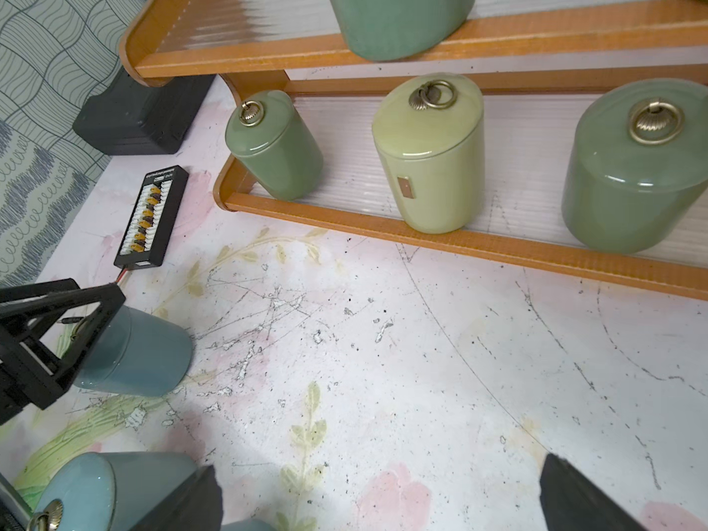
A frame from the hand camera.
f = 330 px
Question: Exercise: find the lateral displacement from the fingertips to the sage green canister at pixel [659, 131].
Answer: right 14.5 cm

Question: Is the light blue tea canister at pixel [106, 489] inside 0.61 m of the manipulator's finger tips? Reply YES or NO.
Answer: YES

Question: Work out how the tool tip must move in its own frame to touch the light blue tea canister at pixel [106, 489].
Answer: left 19.1 cm, down 13.1 cm, forward 8.6 cm

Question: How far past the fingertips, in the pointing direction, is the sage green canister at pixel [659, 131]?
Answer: approx. 12.9 cm

